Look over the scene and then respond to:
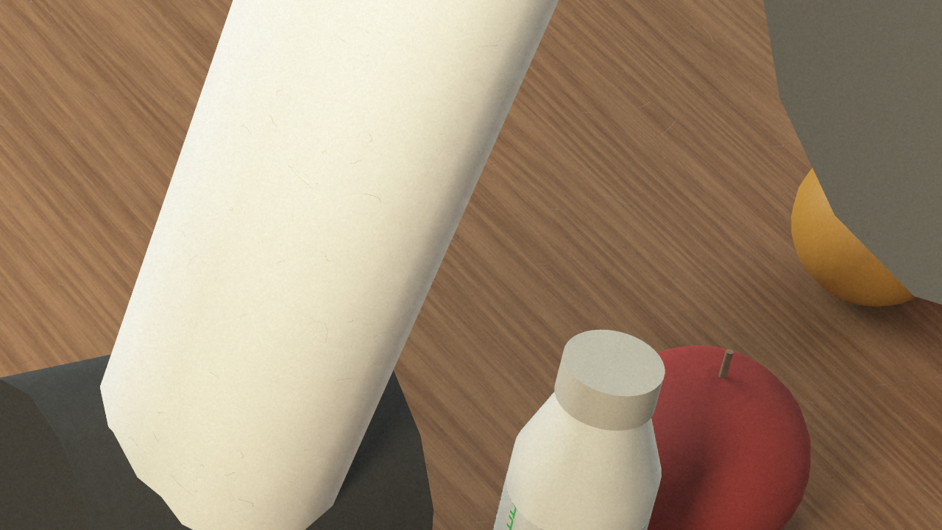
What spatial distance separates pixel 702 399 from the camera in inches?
41.34

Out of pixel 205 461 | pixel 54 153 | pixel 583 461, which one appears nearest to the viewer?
pixel 205 461

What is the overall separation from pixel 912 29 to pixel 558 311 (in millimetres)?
705

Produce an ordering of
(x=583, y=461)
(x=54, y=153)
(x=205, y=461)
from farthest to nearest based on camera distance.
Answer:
1. (x=54, y=153)
2. (x=583, y=461)
3. (x=205, y=461)

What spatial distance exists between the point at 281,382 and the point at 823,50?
0.35 metres

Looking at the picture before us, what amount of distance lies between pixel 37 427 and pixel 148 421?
0.128 feet

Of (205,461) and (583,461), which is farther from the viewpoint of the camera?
(583,461)

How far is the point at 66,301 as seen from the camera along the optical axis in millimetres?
1135

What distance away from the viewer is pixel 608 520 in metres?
0.97

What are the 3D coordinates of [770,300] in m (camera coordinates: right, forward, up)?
(0.109, 1.209, -0.013)

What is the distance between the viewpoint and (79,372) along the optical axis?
902 millimetres

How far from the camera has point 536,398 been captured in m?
1.14

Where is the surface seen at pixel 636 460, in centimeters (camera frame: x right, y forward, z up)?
(4.8, 96.5, -5.7)

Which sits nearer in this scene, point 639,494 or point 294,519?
point 294,519

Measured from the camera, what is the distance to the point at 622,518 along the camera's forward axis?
38.18 inches

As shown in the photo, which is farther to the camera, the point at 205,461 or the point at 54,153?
the point at 54,153

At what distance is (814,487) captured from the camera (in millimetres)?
1128

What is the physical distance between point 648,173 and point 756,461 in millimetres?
235

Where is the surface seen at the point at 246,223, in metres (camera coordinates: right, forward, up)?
(-0.054, 0.796, 0.010)

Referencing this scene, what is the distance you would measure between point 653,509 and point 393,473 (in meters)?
0.16

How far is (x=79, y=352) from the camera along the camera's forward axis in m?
1.11

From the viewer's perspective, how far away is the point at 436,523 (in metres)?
1.08

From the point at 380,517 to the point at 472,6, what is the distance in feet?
0.71
